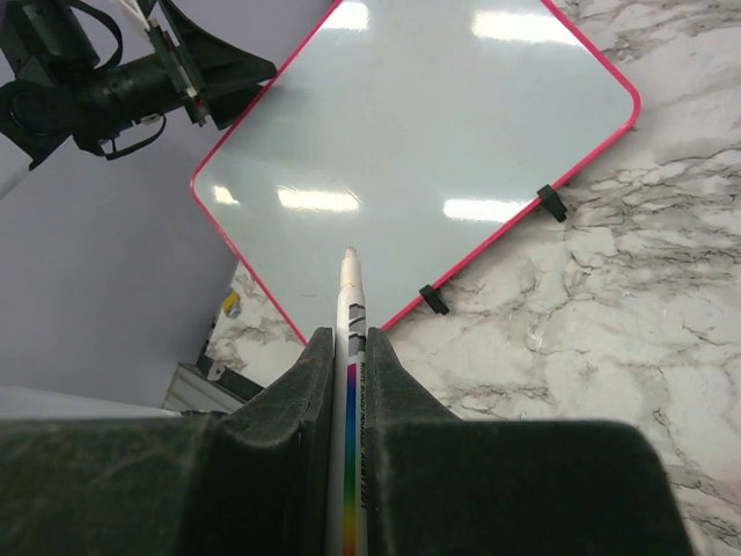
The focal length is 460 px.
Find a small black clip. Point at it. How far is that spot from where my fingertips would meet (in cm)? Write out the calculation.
Where the fingertips would meet: pixel (354, 340), depth ≈ 14.9 cm
Small black clip: pixel (428, 292), depth ≈ 47.8 cm
Forward = object depth - fingertip depth = 47.8 - 14.9 = 32.9 cm
Right of the fingertips ≈ 6.4 cm
Down from the fingertips ≈ -0.7 cm
Distance = sqrt(forward^2 + right^2 + down^2) = sqrt(32.9^2 + 6.4^2 + (-0.7)^2) = 33.5 cm
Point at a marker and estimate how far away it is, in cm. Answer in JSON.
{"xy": [351, 514], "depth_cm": 9.3}
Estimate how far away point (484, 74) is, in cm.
43.9
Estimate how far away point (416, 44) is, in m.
0.457
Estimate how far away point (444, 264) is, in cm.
47.5
